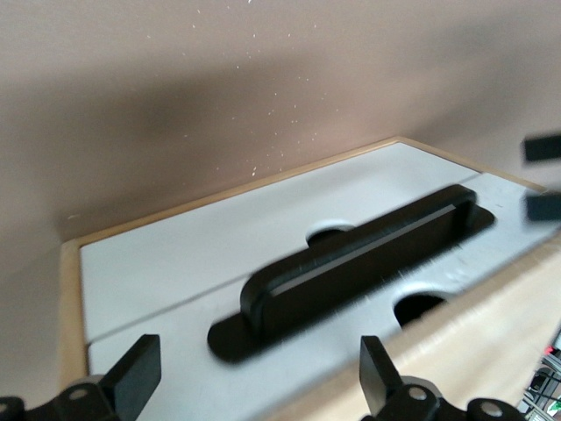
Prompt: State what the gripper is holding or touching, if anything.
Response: The gripper doesn't appear to be holding anything.

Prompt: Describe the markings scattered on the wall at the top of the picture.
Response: Small white specks

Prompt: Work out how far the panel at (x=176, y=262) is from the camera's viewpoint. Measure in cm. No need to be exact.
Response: 24 centimeters.

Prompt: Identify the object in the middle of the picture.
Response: It is a black pull handle mounted on a white panel.

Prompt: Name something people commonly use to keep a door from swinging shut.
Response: A doorstop

